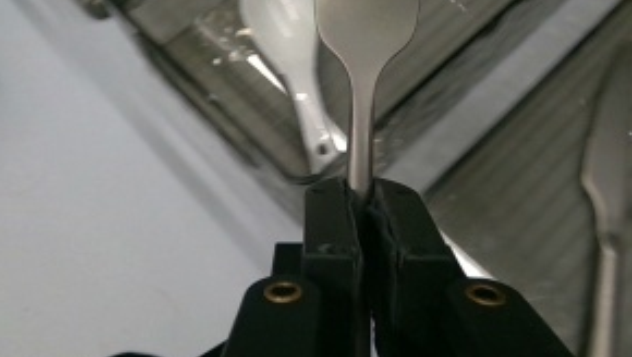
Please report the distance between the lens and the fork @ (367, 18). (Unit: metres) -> The depth is 0.107 metres.
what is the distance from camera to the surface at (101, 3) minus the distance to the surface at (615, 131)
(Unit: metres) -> Approximately 0.042 metres.
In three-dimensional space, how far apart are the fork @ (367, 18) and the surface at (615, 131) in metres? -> approx 0.211 metres
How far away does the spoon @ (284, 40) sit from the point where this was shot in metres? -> The depth is 0.265 metres.
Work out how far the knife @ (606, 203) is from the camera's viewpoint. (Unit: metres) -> It's roughly 0.242 metres from the lens.
